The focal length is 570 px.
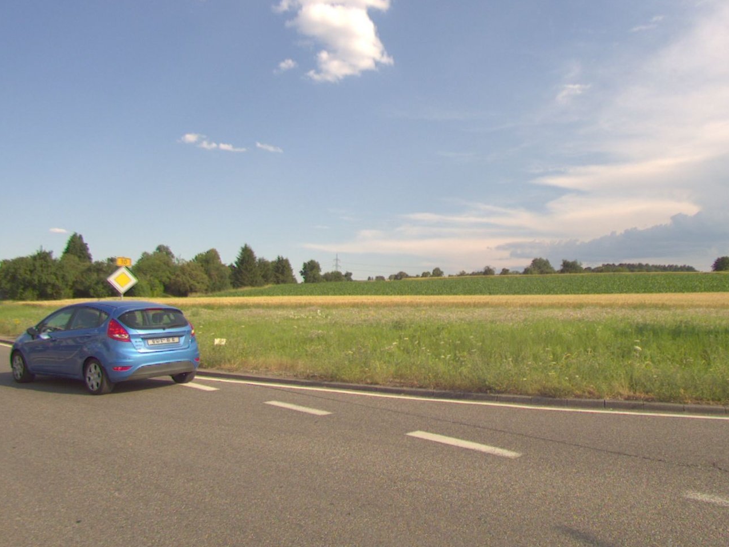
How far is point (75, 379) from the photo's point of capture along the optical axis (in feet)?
31.2

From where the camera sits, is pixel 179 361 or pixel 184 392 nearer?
pixel 179 361

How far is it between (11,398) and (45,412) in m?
1.79

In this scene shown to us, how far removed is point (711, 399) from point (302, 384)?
6373 mm

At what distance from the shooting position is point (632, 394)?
775cm

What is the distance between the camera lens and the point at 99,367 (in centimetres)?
916

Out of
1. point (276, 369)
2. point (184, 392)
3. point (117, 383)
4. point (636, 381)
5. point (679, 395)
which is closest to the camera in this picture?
point (679, 395)

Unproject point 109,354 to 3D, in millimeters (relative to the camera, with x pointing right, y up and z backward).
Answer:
(-3732, -1175, -8886)

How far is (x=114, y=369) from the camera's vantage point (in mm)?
8986

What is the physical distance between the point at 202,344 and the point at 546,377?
531 centimetres

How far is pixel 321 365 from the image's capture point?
1131cm

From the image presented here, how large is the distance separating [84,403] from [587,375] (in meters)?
7.67

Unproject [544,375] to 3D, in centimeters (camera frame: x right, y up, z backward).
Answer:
(280, -153, -852)

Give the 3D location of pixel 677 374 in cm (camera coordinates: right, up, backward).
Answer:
(467, -146, -799)

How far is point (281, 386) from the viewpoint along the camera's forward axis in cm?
992

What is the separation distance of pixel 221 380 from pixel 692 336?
9.40 meters

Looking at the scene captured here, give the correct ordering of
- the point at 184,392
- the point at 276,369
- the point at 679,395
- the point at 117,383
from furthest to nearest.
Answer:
the point at 276,369
the point at 184,392
the point at 117,383
the point at 679,395

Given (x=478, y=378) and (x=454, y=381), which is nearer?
(x=478, y=378)

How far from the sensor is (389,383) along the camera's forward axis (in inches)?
366

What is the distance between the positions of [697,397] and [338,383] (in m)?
5.51

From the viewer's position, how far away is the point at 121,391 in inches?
345

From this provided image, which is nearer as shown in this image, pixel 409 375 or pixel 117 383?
pixel 117 383

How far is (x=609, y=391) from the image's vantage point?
7.57 m
